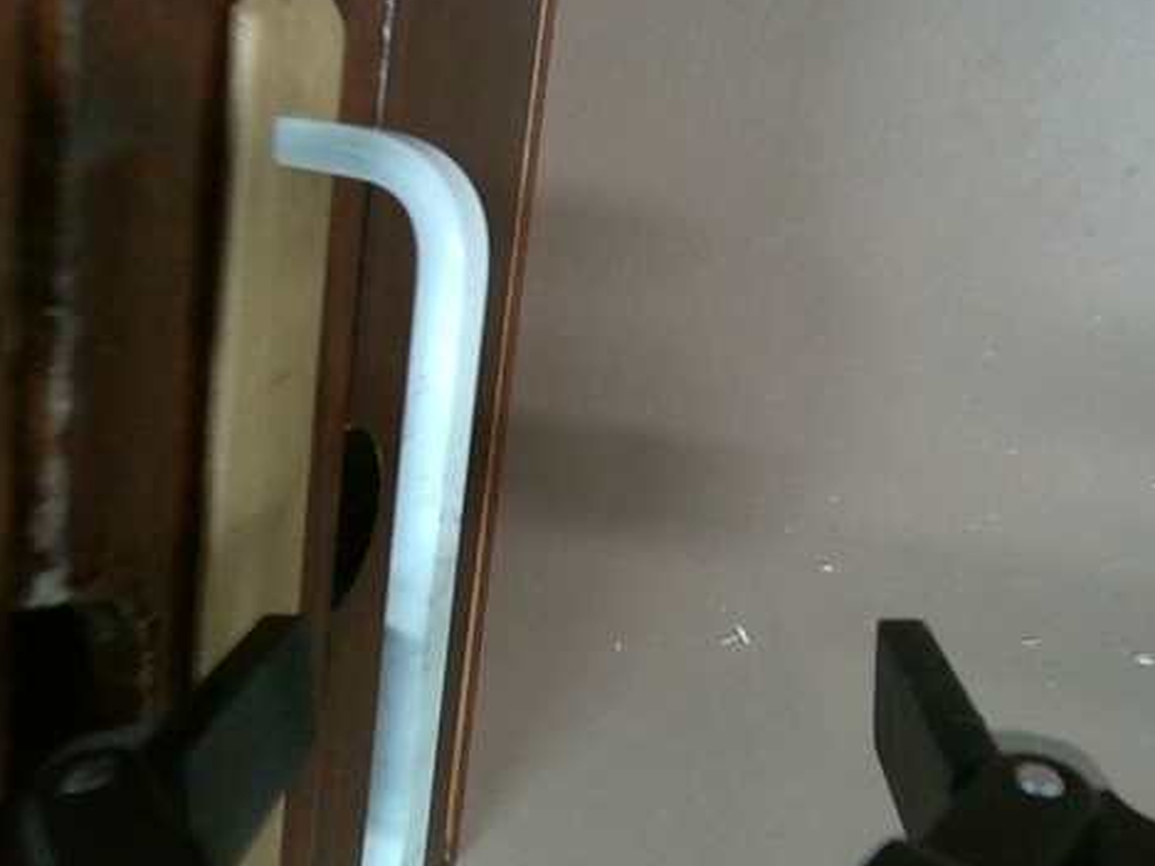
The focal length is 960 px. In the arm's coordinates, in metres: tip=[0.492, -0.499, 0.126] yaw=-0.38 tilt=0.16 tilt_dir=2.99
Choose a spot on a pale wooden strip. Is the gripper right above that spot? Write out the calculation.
Pale wooden strip: pixel (272, 321)
Going straight down, the gripper lands at: (688, 456)
Error right in the image ≈ -0.044 m
Error up in the image ≈ 0.062 m
Image right, in the arm's axes = (cos(yaw), sin(yaw)) = (cos(-0.38), sin(-0.38)) = (0.929, -0.371)
Image up, in the arm's axes = (-sin(yaw), cos(yaw)) = (0.371, 0.929)
Move = error right * image right + error up * image up = -0.044 * (0.929, -0.371) + 0.062 * (0.371, 0.929) = (-0.018, 0.074) m
New position = tip + move = (0.492, -0.499) + (-0.018, 0.074) = (0.474, -0.425) m
Distance to move = sqrt((-0.018)^2 + 0.074^2) = 0.076 m
Lined up (within 0.02 m)? 0.076 >= 0.02, so no
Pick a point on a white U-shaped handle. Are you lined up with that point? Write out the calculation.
White U-shaped handle: pixel (430, 494)
Going straight down, the gripper lands at: (688, 456)
Error right in the image ≈ -0.021 m
Error up in the image ≈ 0.035 m (measured parallel to the ground, though from here the point appears below the landing spot)
Image right, in the arm's axes = (cos(yaw), sin(yaw)) = (cos(-0.38), sin(-0.38)) = (0.929, -0.371)
Image up, in the arm's axes = (-sin(yaw), cos(yaw)) = (0.371, 0.929)
Move = error right * image right + error up * image up = -0.021 * (0.929, -0.371) + 0.035 * (0.371, 0.929) = (-0.007, 0.040) m
New position = tip + move = (0.492, -0.499) + (-0.007, 0.040) = (0.485, -0.459) m
Distance to move = sqrt((-0.007)^2 + 0.040^2) = 0.041 m
Lined up (within 0.02 m)? 0.041 >= 0.02, so no
